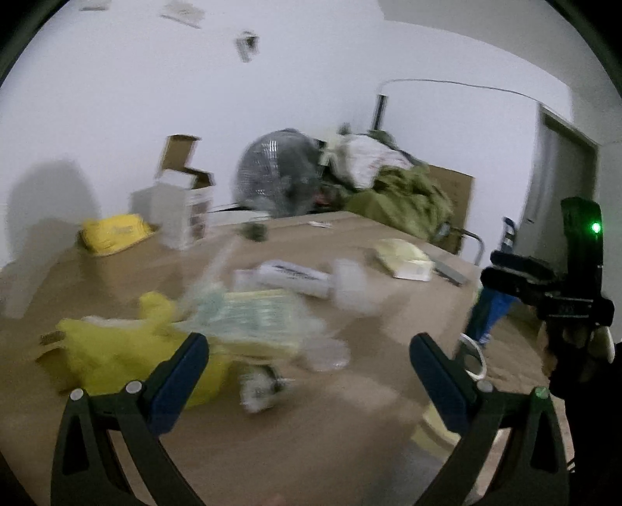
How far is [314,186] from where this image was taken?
89.1cm

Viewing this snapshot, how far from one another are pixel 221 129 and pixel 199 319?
75.1cm

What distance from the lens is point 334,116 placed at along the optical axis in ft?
4.33

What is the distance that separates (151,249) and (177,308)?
0.20 meters

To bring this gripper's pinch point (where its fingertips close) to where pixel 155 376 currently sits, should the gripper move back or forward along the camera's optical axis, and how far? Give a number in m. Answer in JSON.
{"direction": "back", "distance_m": 0.062}

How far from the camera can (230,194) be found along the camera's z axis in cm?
88.7

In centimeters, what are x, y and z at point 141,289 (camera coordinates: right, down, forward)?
(-24.3, 3.5, 28.8)

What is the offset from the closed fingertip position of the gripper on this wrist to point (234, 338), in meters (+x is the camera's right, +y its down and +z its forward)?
(-0.058, 0.023, 0.048)

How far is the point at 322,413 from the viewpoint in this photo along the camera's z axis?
0.628 feet

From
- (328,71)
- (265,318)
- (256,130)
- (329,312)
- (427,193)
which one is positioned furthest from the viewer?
(328,71)

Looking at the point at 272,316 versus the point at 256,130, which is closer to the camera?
the point at 272,316

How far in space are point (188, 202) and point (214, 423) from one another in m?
0.36

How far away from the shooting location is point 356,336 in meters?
0.30

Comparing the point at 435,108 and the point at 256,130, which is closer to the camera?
the point at 256,130

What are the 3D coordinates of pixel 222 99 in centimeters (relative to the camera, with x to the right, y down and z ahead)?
(-28.9, -56.7, 63.3)

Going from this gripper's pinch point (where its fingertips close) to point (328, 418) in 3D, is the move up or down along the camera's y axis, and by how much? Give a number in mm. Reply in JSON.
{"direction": "down", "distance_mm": 105}

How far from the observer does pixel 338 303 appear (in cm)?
36.6

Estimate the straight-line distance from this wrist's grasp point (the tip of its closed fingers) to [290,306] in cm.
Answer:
10.8

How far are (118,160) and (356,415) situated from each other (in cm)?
72.9

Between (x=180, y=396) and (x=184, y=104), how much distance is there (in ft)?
2.54

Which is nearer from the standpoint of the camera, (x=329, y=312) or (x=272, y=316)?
(x=272, y=316)

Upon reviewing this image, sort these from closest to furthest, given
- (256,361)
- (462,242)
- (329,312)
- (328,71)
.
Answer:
(256,361) → (329,312) → (328,71) → (462,242)

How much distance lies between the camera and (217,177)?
79.1 centimetres

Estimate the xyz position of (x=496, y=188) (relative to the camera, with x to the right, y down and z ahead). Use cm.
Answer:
(164.0, -67.2, 150.8)

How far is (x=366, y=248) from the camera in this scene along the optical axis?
0.62 meters

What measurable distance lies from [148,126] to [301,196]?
61.5 centimetres

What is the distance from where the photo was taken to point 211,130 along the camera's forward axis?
2.179 feet
